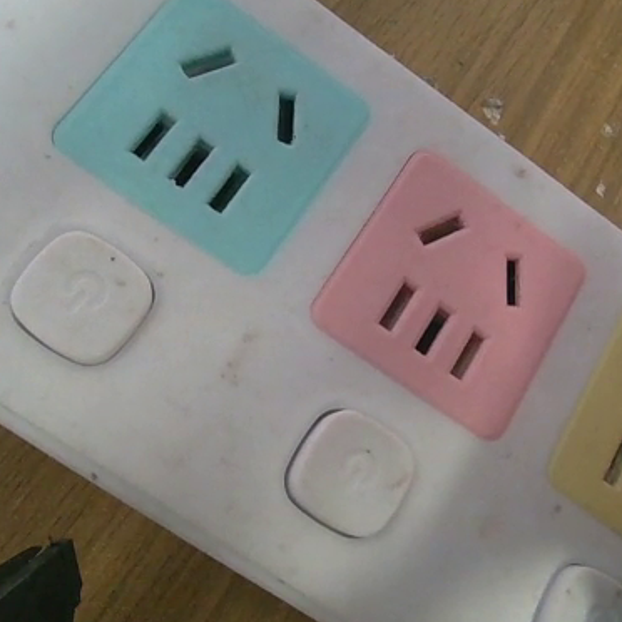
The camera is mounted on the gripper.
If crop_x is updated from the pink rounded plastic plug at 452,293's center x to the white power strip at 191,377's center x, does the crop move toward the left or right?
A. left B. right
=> A.
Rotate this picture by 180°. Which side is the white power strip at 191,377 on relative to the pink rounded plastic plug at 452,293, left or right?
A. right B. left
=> A.
